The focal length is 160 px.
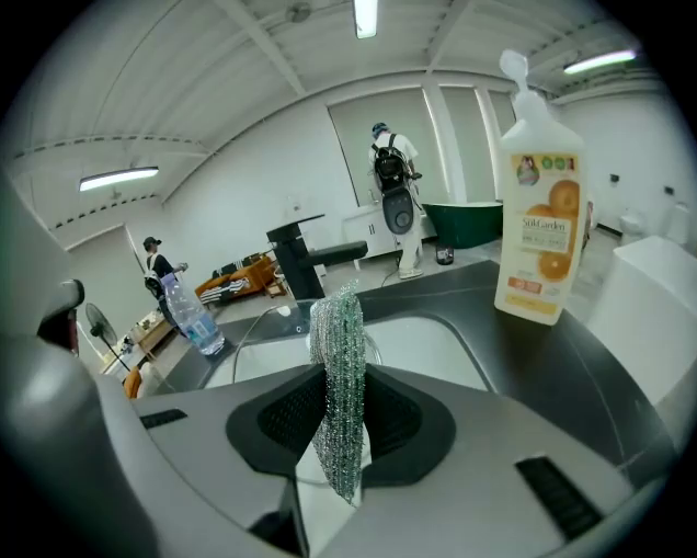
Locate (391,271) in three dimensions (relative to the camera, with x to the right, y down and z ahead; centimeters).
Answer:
(55.0, -9.8, 205.5)

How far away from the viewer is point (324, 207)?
8.211ft

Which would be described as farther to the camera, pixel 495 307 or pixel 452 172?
pixel 452 172

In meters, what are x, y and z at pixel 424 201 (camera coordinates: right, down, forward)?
(1.221, -1.250, 2.375)

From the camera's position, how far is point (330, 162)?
2212 millimetres

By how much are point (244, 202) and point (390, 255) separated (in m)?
2.636

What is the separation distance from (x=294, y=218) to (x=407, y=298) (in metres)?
2.335

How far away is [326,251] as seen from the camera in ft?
0.824

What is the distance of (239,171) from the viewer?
7.267 feet

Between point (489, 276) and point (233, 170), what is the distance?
3.506 meters

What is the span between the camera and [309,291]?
28.2cm

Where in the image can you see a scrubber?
[335, 339]

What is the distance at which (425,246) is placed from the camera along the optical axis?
2402 mm

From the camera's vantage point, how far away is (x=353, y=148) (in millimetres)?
2115

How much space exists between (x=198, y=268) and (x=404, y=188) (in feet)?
14.061

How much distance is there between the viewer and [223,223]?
8.486 feet

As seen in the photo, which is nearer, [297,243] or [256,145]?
[297,243]

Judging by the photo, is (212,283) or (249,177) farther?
(212,283)
